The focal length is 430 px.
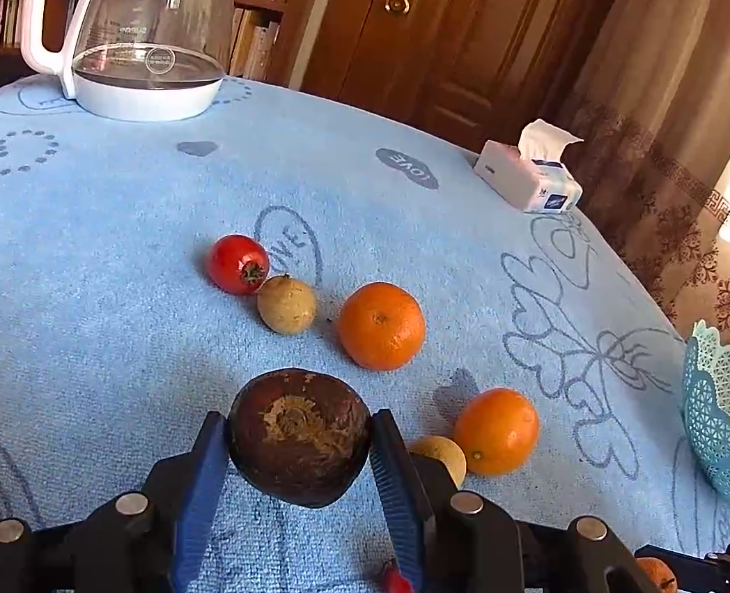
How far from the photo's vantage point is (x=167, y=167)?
255 mm

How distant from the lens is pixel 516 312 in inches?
11.41

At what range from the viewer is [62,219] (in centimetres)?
18.1

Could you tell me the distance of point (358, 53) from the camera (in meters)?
1.213

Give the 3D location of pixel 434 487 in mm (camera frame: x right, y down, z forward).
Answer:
(16, 40, 84)

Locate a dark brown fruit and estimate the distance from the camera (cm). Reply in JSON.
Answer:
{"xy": [299, 446], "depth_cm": 10.5}

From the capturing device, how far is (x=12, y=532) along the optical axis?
50mm

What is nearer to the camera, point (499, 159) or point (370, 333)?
point (370, 333)

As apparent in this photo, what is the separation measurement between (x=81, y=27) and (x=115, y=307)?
0.923 ft

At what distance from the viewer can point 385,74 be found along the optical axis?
1.251 m

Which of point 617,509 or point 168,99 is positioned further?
point 168,99

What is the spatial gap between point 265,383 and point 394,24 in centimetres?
136.2

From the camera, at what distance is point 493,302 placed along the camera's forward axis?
0.943ft

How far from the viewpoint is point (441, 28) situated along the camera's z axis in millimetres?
1149

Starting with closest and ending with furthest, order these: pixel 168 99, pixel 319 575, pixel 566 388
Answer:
pixel 319 575, pixel 566 388, pixel 168 99

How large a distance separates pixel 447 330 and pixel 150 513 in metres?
0.200

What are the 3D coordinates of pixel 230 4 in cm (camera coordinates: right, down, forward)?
(-11.3, -27.6, 31.9)

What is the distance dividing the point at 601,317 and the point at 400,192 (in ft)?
0.702
